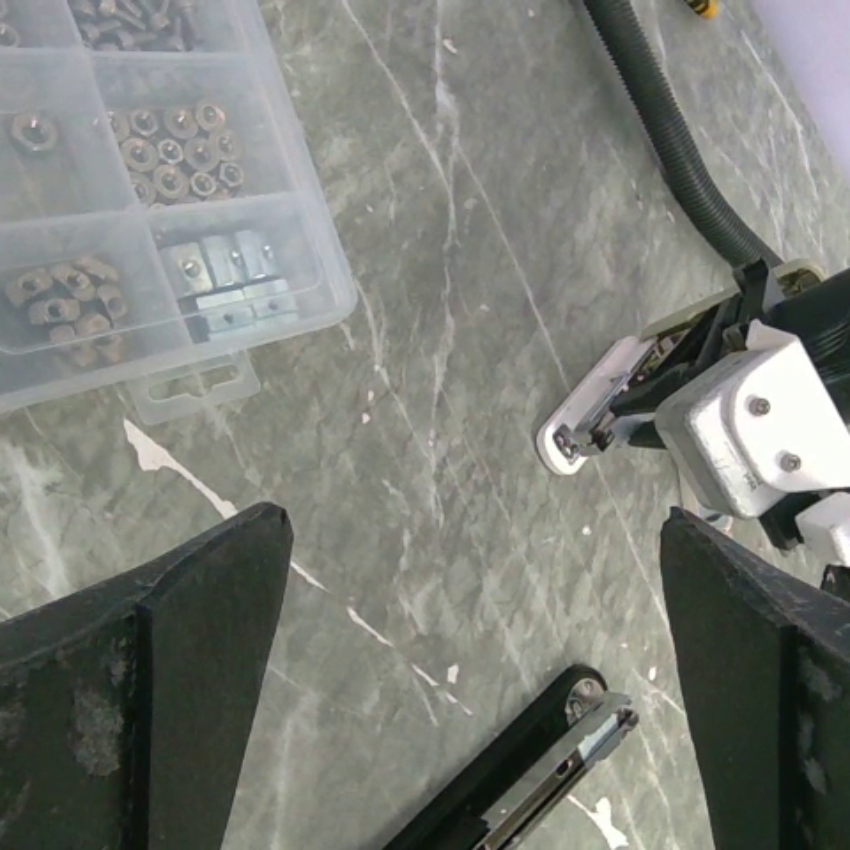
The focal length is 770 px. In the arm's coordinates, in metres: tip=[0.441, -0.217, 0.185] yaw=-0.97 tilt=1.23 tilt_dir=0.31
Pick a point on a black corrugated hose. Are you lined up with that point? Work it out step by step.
Black corrugated hose: pixel (726, 231)
Where the gripper would land, going straight down: (190, 561)
Error right in the picture ≈ 0.328 m
Error up in the picture ≈ 0.240 m
Picture right, in the arm's axes = (cos(yaw), sin(yaw)) = (cos(-0.97), sin(-0.97)) = (0.565, -0.825)
Picture up, in the arm's axes = (-sin(yaw), cos(yaw)) = (0.825, 0.565)
Move = error right · picture right + error up · picture up = 0.328 · (0.565, -0.825) + 0.240 · (0.825, 0.565) = (0.383, -0.135) m
New position = tip + move = (0.441, -0.217) + (0.383, -0.135) = (0.824, -0.352) m
Length of the move = √(0.383² + (-0.135)²) = 0.406 m
Lined up (within 0.02 m)? 0.406 ≥ 0.02, so no
